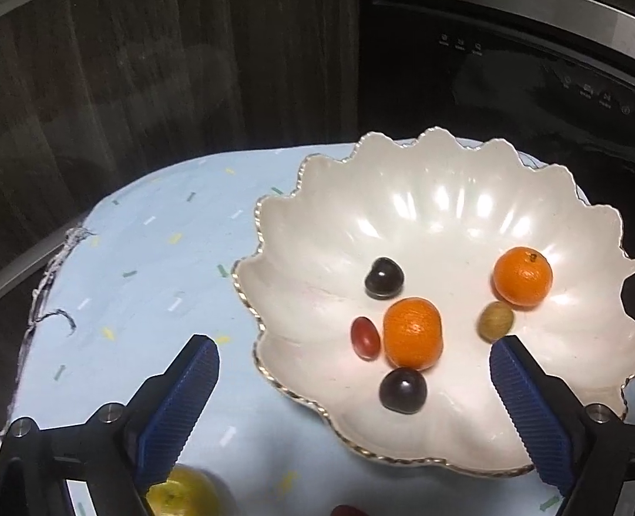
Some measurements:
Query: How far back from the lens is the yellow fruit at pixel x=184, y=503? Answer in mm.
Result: Measured from the camera, the yellow fruit at pixel x=184, y=503 is 141 mm away.
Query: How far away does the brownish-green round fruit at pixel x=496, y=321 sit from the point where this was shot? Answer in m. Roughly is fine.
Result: From where the picture was taken, the brownish-green round fruit at pixel x=496, y=321 is about 0.21 m away.
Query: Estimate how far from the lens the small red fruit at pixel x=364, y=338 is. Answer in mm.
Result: The small red fruit at pixel x=364, y=338 is at a depth of 222 mm.
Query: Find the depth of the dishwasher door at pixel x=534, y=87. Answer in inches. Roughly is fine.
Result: The camera is separated from the dishwasher door at pixel x=534, y=87 by 14 in.
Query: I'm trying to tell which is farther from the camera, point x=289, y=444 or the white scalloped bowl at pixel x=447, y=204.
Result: Of point x=289, y=444 and the white scalloped bowl at pixel x=447, y=204, the one with the larger depth is the white scalloped bowl at pixel x=447, y=204.
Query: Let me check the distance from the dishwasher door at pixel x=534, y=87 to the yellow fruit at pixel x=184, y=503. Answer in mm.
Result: The yellow fruit at pixel x=184, y=503 lies at a distance from the dishwasher door at pixel x=534, y=87 of about 533 mm.
